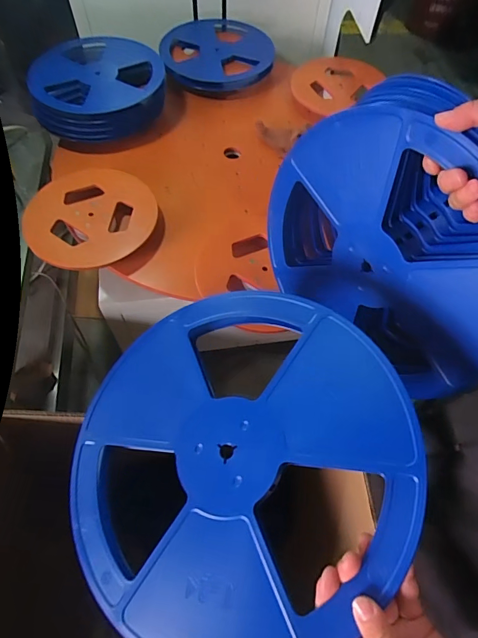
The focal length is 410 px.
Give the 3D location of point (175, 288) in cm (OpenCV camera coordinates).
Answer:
(-12.1, -5.9, 78.1)

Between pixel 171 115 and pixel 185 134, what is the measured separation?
0.202 ft

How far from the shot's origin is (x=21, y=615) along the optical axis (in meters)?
0.67

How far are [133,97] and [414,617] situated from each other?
3.343 ft

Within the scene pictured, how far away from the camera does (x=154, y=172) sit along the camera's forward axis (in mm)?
922

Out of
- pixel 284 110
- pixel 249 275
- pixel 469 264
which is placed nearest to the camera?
pixel 469 264

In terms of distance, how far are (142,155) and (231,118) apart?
9.48 inches

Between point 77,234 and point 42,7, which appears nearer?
point 77,234

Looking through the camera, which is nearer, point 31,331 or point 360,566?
point 360,566

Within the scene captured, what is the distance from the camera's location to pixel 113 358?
4.251 feet

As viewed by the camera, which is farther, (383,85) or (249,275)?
(249,275)

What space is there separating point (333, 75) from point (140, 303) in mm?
781

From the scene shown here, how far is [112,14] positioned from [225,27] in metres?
0.32

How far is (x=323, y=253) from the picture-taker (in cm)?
58.0

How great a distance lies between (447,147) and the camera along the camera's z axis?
0.34 metres

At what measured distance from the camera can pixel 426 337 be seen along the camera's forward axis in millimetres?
436

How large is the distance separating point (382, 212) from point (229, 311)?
0.604ft

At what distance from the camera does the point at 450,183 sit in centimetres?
33.8

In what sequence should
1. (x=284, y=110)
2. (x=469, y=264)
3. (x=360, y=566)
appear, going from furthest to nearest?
(x=284, y=110) → (x=469, y=264) → (x=360, y=566)

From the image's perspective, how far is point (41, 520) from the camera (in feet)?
2.47

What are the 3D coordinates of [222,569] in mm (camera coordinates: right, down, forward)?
(-13, 199, 326)

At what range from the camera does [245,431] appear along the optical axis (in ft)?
1.20

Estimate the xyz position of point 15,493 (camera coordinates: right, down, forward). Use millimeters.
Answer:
(-404, 315, 737)
